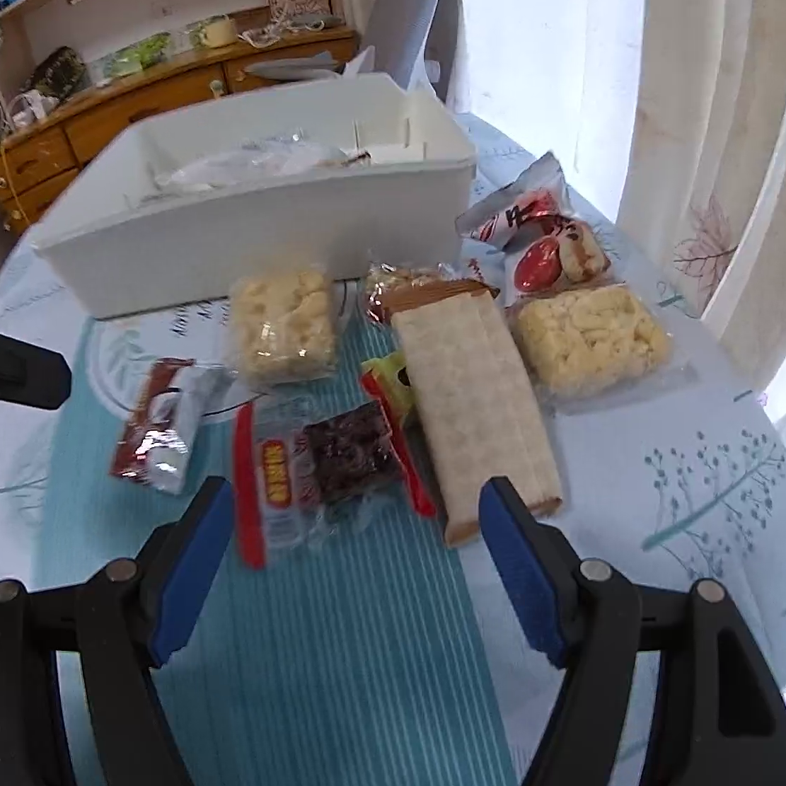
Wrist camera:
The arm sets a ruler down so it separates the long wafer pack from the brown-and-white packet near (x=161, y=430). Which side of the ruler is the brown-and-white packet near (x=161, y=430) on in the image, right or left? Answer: left
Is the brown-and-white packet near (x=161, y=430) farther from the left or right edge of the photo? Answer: right
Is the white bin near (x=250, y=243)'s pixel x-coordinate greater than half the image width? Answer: no
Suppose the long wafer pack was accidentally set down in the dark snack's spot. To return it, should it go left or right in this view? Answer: right
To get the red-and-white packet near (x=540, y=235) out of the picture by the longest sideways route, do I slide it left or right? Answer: left
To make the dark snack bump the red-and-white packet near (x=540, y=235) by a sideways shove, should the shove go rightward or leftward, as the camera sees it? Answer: rightward
